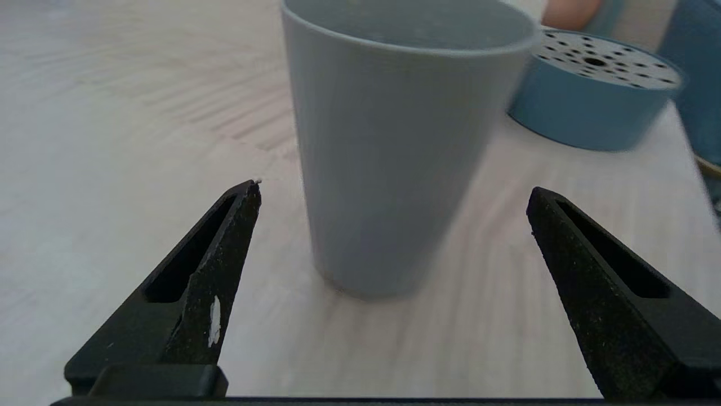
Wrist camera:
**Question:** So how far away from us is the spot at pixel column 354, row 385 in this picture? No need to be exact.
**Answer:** 15 cm

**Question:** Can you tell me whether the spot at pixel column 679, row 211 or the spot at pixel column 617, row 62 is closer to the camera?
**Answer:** the spot at pixel column 679, row 211

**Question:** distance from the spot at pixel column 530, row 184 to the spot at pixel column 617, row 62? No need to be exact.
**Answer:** 15 cm

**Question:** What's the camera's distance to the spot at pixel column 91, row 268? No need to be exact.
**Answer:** 18 cm

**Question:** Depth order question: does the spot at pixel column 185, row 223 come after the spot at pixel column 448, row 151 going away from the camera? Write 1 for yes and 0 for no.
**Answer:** 1

